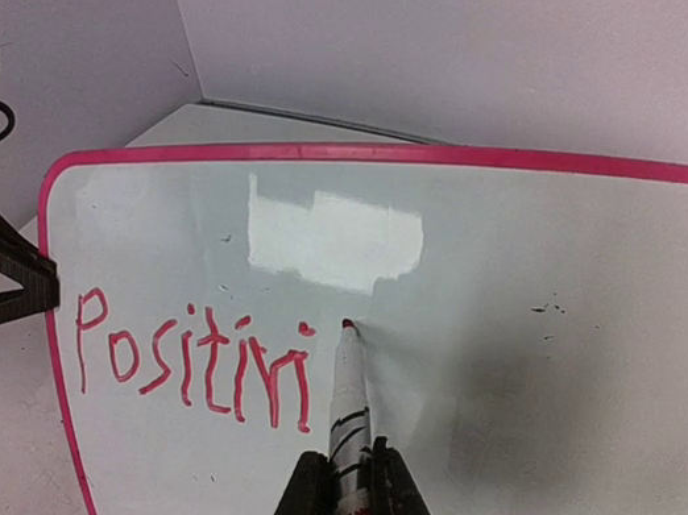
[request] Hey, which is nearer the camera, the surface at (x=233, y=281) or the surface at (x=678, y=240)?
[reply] The surface at (x=678, y=240)
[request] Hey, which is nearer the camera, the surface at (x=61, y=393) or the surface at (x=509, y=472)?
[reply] The surface at (x=509, y=472)
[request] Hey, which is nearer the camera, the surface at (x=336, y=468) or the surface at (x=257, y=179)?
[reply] The surface at (x=336, y=468)
